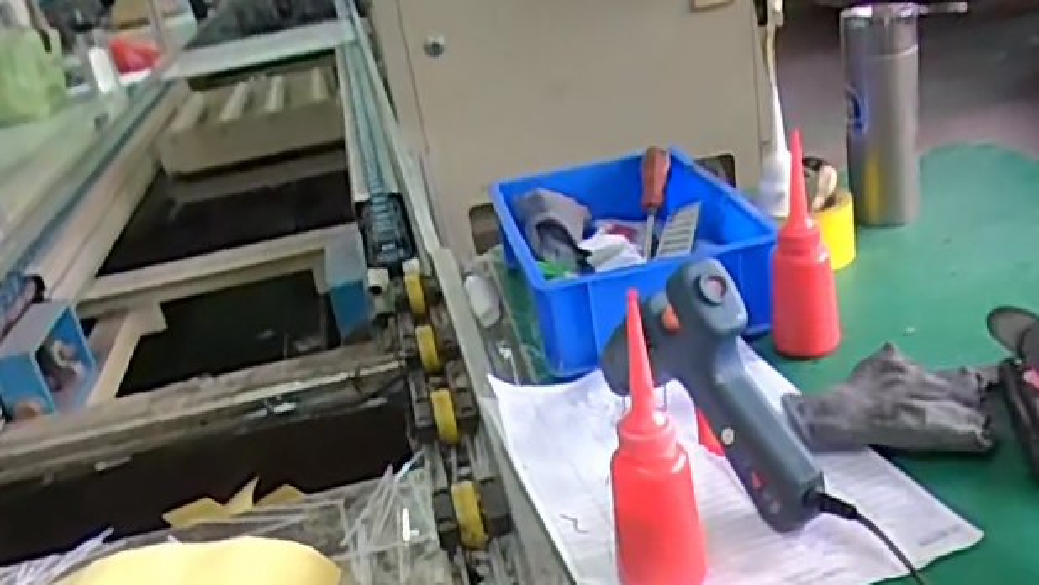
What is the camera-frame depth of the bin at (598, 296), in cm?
88.1
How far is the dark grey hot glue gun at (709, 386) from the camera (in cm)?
60.5
